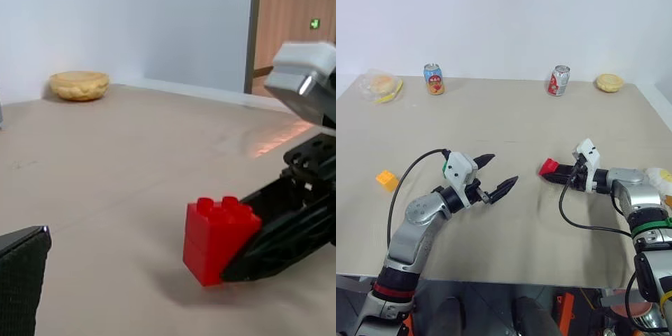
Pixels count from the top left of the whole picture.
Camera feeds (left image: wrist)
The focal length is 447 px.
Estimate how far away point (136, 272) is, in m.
0.282
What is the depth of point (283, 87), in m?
0.220
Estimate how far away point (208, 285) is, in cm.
25.0
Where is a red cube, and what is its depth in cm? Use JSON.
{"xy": [220, 239], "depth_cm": 23.4}
